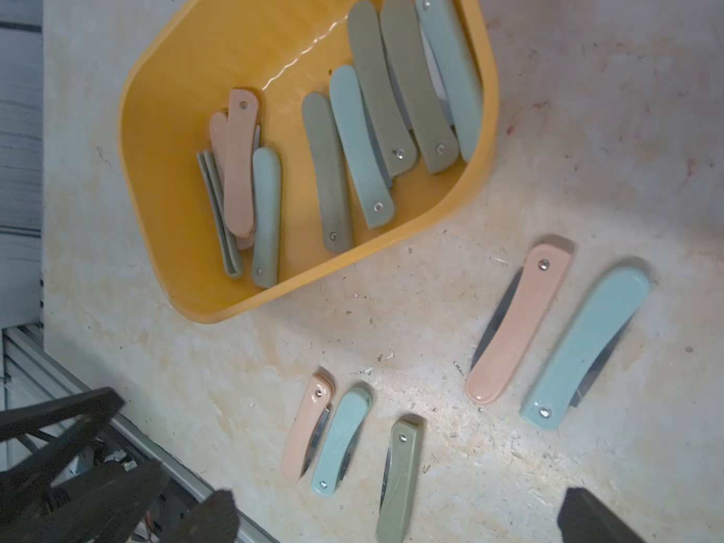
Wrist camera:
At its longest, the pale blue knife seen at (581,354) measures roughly 3.8 inches.
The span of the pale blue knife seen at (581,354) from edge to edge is 1.0 inches.
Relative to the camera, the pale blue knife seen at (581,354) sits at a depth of 7.5 inches.
